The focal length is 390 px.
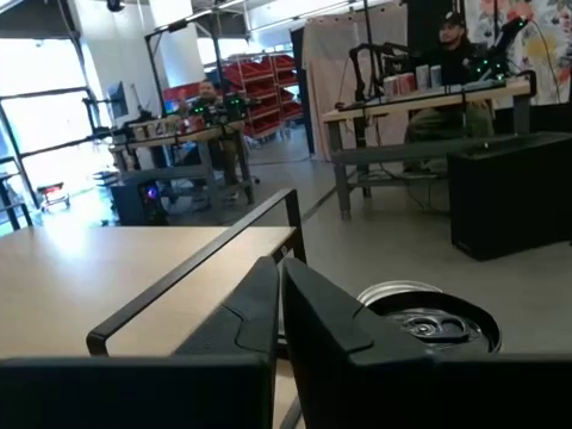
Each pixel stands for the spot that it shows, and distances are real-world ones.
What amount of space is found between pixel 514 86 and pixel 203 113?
2258 millimetres

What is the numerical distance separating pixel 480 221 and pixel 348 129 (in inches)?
64.94

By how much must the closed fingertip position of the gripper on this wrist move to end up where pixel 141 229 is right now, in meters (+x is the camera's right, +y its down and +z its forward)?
(-0.138, -0.004, 0.248)

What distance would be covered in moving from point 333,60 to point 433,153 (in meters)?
1.59

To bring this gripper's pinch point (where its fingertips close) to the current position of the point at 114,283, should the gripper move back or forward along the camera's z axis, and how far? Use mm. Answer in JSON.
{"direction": "forward", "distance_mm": 145}

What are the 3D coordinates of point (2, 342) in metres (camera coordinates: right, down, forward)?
(-0.158, 0.072, 0.202)

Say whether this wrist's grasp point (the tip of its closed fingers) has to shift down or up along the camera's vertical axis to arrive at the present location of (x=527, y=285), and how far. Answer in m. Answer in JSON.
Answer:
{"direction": "down", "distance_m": 0.313}

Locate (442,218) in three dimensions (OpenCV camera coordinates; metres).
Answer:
(1.075, 0.028, 2.802)

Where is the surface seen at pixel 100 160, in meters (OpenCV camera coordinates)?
(-2.017, -0.590, 4.048)

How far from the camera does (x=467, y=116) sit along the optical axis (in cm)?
275.2

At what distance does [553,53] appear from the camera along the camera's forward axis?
266.2cm

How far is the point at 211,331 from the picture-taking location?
66mm

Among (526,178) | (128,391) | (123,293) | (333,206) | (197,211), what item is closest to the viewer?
(128,391)

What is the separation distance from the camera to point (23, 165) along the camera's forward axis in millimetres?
3469

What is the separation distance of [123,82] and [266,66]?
1.61 metres

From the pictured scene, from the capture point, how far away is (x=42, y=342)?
0.649ft

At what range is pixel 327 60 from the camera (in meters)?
3.69

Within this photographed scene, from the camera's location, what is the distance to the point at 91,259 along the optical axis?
0.30 metres

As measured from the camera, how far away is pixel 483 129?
2.72 meters

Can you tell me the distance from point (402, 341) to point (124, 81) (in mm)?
4413

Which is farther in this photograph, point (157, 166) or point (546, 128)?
point (157, 166)

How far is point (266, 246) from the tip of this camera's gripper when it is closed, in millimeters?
180

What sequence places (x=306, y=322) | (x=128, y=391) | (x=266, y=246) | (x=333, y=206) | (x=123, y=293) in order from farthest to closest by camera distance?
1. (x=333, y=206)
2. (x=266, y=246)
3. (x=123, y=293)
4. (x=306, y=322)
5. (x=128, y=391)

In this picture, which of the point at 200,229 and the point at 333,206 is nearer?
the point at 200,229

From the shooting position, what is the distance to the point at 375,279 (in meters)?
2.15

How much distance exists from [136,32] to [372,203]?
2918 mm
